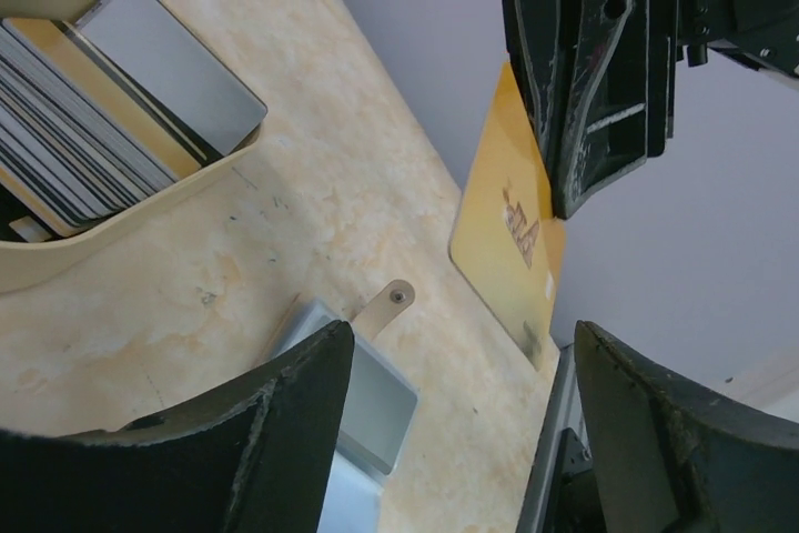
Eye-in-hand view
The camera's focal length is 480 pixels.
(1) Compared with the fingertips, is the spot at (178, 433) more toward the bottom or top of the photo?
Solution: bottom
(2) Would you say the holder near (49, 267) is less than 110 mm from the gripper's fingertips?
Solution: no
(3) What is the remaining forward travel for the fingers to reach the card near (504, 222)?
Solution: 0.5 in
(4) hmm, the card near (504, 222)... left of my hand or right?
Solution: right
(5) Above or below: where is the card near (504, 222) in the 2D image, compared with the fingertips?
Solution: above
